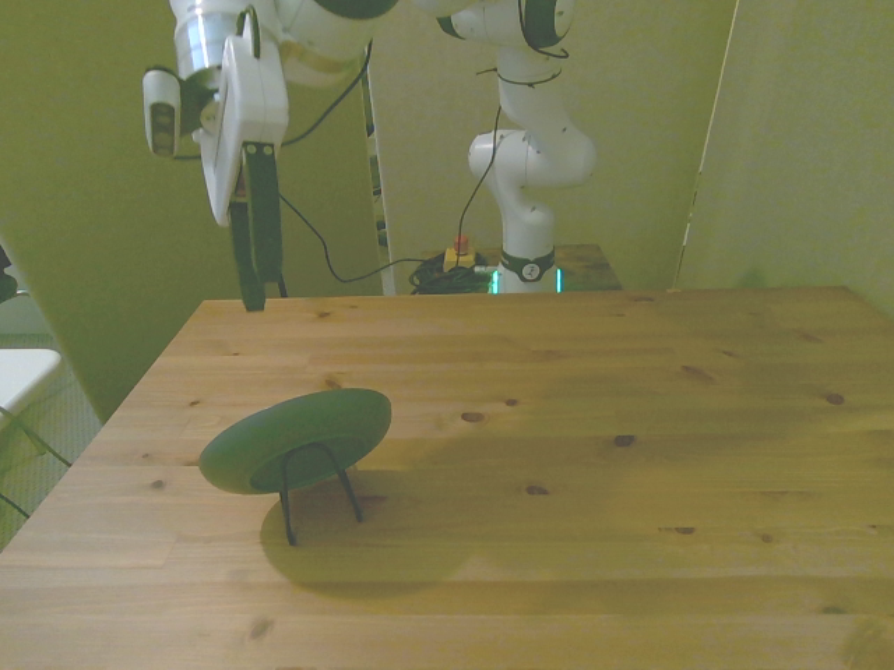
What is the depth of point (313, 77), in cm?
53.0
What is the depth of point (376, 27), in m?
0.486
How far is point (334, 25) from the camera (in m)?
0.466
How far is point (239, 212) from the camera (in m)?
0.480
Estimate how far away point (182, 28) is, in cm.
42.7
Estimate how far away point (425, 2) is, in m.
0.650
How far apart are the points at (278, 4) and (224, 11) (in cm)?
6.7
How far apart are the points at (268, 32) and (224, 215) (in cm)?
16.5
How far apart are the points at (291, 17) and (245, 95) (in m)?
0.167
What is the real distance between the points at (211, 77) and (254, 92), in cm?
9.8
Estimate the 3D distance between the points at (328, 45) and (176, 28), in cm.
12.4
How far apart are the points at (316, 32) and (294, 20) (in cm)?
2.2
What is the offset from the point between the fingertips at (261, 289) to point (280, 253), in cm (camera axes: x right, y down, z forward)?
2.6, -2.4, -3.6
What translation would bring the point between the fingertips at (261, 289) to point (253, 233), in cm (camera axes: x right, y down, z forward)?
0.9, -3.7, -4.5
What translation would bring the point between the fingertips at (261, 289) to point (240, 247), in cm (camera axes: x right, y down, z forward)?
-3.1, -4.0, 3.6
